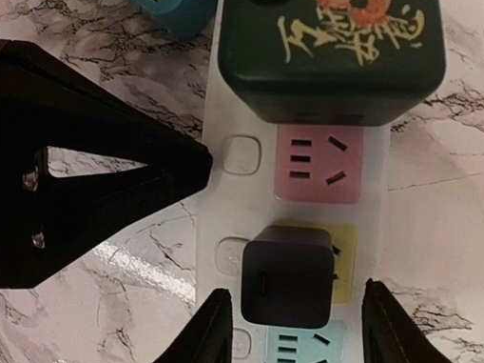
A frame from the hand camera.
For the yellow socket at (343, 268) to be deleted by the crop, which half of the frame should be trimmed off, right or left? right
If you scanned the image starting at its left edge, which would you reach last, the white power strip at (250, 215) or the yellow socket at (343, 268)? the yellow socket
